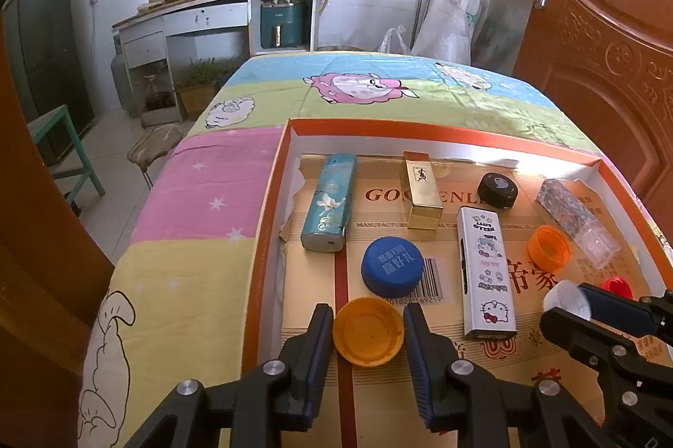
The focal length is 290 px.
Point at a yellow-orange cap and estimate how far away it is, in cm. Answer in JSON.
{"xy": [369, 332], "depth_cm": 12.0}
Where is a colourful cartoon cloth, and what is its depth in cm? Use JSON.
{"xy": [374, 86], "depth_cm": 32.3}
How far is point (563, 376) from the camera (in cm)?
12.0
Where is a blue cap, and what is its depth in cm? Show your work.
Location: (393, 264)
Endpoints: (361, 268), (424, 268)
Size in the image = 424 - 361 = 63 px
Actual size ≈ 3.0 cm
Distance = focal length × actual size / size in the image = 290 × 3.0 / 63 = 13.8 cm
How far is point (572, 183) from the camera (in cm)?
23.4
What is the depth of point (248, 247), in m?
0.154
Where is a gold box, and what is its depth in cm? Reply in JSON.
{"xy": [421, 190], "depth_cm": 16.8}
